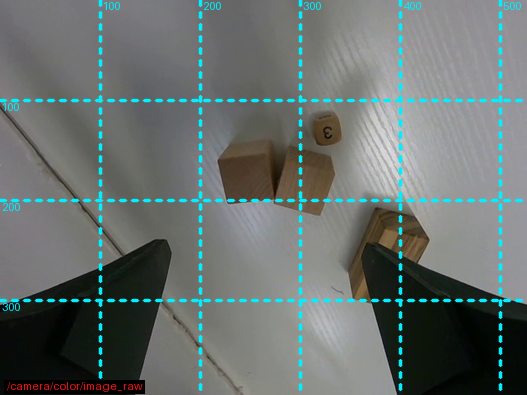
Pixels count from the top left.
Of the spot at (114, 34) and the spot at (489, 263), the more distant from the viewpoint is the spot at (489, 263).
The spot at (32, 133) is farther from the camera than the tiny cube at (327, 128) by 38mm.
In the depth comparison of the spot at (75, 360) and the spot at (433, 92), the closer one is the spot at (75, 360).
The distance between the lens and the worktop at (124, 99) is 208mm.
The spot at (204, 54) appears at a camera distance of 191mm.
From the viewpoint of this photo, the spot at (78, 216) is 248mm away.
